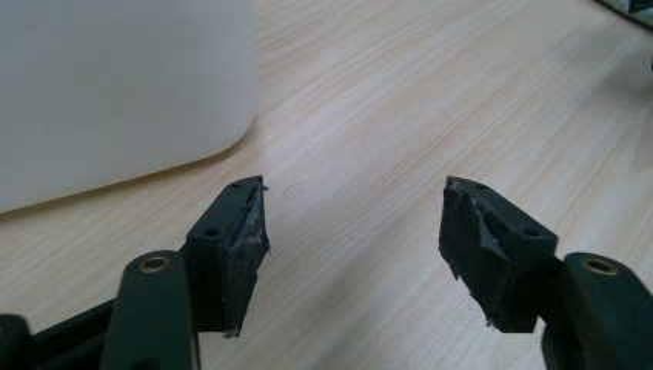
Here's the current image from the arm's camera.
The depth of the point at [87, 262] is 13.8cm.
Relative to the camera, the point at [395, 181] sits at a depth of 16.9cm.
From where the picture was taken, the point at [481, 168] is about 17.7cm away.
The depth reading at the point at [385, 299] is 13.8cm.
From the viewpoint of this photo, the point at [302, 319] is 13.2cm away.
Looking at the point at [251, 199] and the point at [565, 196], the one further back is the point at [565, 196].
